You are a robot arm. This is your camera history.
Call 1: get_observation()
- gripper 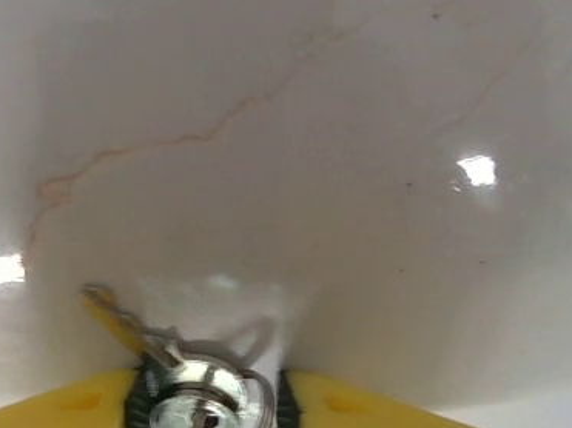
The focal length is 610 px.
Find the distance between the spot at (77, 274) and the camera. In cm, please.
about 7.9cm
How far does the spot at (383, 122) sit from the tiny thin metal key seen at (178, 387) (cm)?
about 4.9cm
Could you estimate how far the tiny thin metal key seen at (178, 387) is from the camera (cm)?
about 9.0cm
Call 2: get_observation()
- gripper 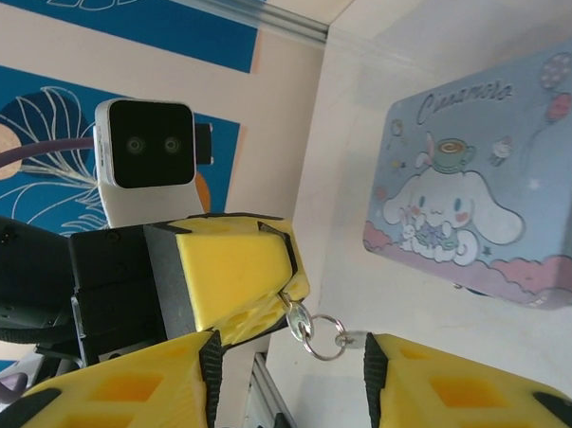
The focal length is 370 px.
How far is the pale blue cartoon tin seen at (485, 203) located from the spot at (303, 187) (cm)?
about 54.1cm
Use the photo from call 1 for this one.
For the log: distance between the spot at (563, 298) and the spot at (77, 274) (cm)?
about 6.5cm
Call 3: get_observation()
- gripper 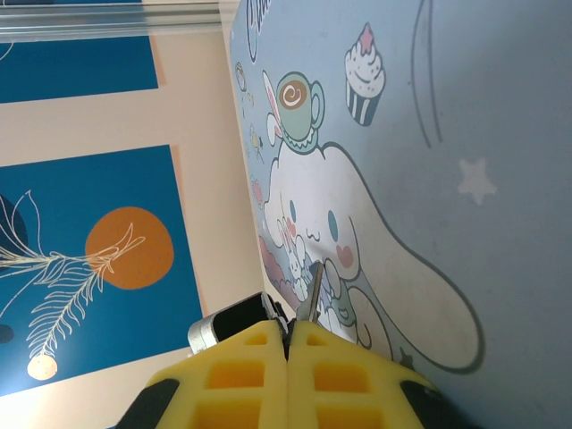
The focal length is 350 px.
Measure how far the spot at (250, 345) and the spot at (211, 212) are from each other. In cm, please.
about 65.8cm
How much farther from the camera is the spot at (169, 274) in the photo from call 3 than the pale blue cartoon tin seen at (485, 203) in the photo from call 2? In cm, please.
50.3cm
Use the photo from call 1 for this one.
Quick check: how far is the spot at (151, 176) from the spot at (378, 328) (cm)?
about 3.8cm
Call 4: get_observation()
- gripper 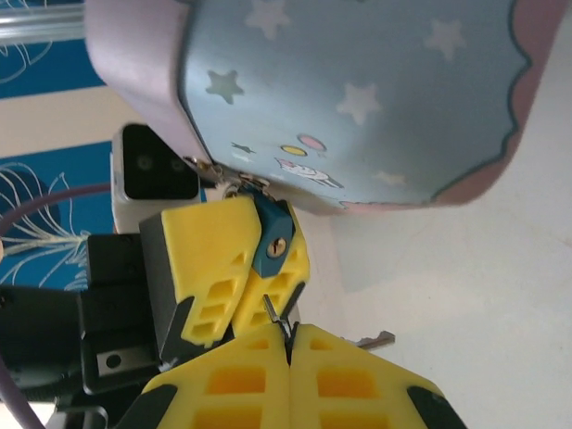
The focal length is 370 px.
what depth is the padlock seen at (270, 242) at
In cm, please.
about 12.4cm
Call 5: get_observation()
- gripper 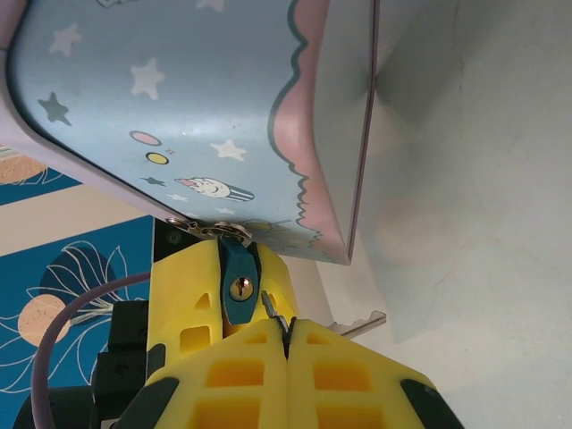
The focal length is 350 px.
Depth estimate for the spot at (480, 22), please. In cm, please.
about 13.1cm
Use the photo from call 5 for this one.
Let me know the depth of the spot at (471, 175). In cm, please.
about 16.2cm
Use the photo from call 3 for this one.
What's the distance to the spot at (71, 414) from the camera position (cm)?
about 68.4cm
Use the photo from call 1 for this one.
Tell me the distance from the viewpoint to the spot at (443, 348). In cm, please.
about 9.0cm
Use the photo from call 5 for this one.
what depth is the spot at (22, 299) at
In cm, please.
about 72.4cm
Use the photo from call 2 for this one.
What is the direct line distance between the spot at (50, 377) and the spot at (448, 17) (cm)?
about 48.7cm
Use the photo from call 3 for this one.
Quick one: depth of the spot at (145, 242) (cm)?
about 69.2cm
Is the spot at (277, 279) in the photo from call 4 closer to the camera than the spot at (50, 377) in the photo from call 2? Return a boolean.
true
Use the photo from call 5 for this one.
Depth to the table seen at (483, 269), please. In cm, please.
about 17.2cm
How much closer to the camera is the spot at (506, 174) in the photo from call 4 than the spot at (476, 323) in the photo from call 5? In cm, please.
3.4cm
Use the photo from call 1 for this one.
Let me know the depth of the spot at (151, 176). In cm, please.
about 7.2cm
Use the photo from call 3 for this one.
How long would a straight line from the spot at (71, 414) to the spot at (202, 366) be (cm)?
about 82.1cm
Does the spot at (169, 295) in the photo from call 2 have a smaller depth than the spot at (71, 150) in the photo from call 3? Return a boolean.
true
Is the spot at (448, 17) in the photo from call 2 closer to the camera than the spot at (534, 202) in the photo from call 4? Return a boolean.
false
